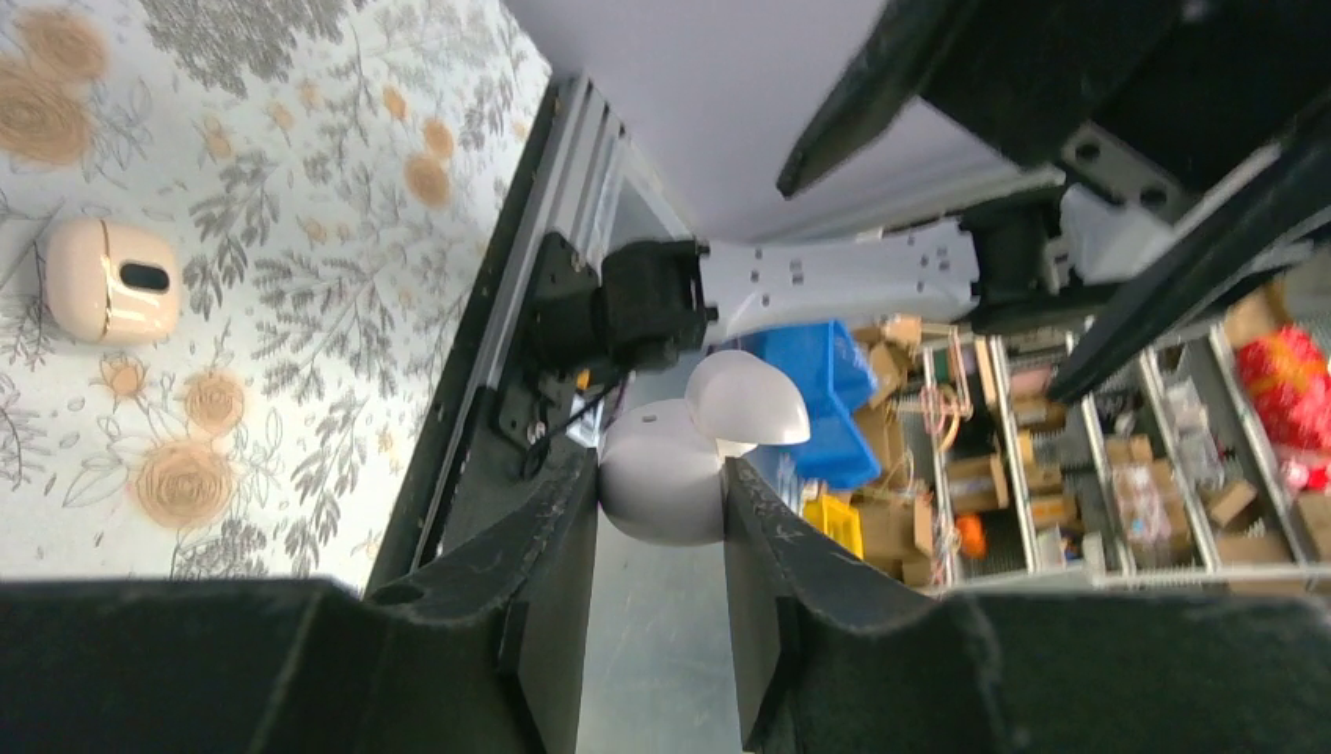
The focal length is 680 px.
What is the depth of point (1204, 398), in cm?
348.2
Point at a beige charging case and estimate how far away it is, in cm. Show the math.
Location: (113, 270)
Edge pixels: (106, 343), (118, 225)
Apparent span = sqrt((118 - 106)**2 + (343 - 225)**2) = 119 px
Physical span ~ 5.2 cm
Distance = focal length * physical span / apparent span = 680 * 5.2 / 119 = 29.7 cm
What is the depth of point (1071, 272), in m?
0.448
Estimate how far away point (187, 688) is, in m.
0.038
